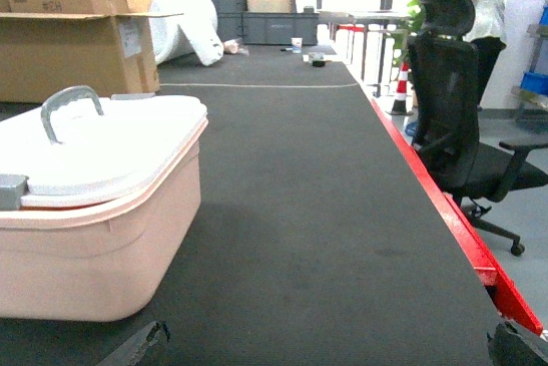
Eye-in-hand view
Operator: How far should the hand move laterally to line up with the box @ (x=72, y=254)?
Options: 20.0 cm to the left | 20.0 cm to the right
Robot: 20.0 cm to the left
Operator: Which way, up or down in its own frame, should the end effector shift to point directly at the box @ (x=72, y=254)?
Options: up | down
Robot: down
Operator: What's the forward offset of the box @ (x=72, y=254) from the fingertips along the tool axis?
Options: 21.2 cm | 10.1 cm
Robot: 21.2 cm
